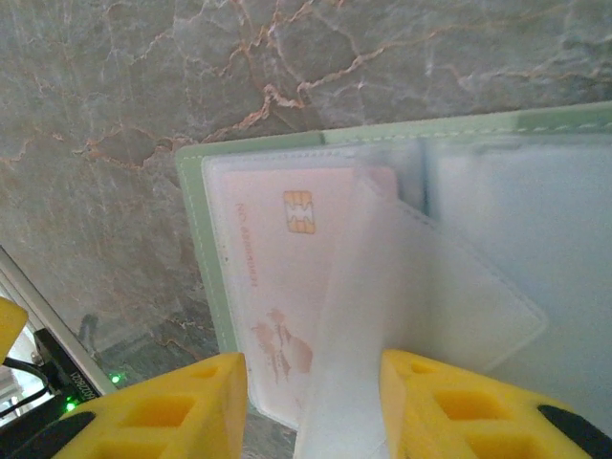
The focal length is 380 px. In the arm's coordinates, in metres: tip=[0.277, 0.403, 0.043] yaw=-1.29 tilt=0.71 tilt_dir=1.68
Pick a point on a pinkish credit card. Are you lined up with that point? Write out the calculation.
Pinkish credit card: pixel (278, 277)
Where the gripper would land, going straight down: (342, 341)
Offset right in the picture ≈ -0.026 m
Offset up in the picture ≈ 0.011 m
Picture right, in the arm's axes = (cos(yaw), sin(yaw)) = (cos(-1.29), sin(-1.29)) = (0.277, -0.961)
Picture up, in the arm's axes = (-sin(yaw), cos(yaw)) = (0.961, 0.277)
Move = offset right × picture right + offset up × picture up = -0.026 × (0.277, -0.961) + 0.011 × (0.961, 0.277) = (0.003, 0.028) m
Target = tip + move = (0.277, 0.403) + (0.003, 0.028) = (0.280, 0.431) m
Distance to move = √(0.003² + 0.028²) = 0.028 m
Lined up (within 0.02 m)? 0.028 ≥ 0.02, so no
